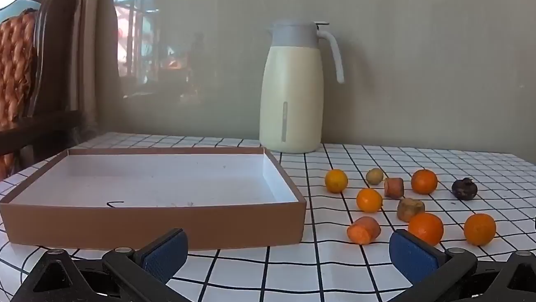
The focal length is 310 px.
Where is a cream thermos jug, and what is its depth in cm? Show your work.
Pixel: (293, 79)
Edge pixels: (294, 152), (310, 22)
Apparent size = √((310 - 294)² + (152 - 22)²) = 131 px
Real size ≈ 27.1 cm
Distance = focal length · real size / apparent size = 310 · 27.1 / 131 = 64.1 cm
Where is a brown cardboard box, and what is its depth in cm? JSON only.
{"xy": [229, 197], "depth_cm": 40.8}
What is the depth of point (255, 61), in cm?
73.2
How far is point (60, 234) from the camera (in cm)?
23.9
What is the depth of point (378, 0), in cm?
68.3
